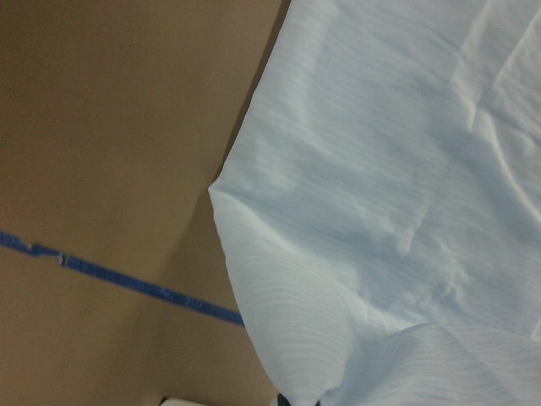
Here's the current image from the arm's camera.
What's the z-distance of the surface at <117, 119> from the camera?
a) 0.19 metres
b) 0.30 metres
b) 0.30 metres
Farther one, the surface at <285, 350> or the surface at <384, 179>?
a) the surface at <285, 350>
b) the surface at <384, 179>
b) the surface at <384, 179>
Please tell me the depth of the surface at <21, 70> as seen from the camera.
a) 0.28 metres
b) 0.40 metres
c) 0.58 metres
a) 0.28 metres
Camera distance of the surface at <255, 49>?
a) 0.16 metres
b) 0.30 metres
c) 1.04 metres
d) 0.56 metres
b) 0.30 metres
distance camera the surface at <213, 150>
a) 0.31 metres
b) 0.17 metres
a) 0.31 metres
